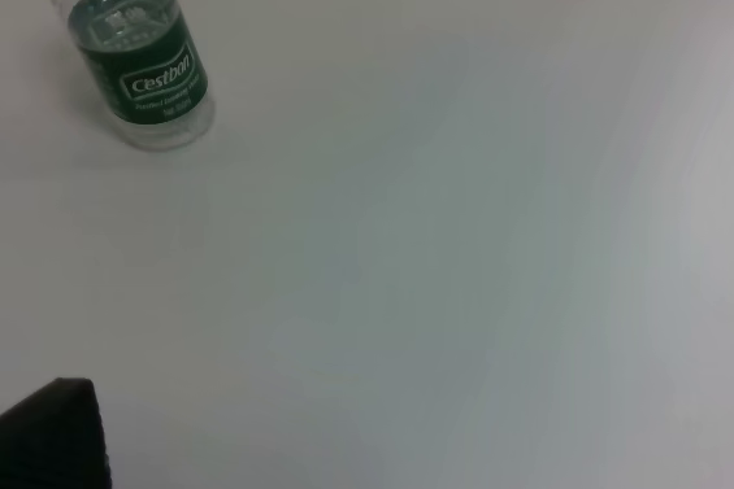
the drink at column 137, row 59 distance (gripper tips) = 316 millimetres.
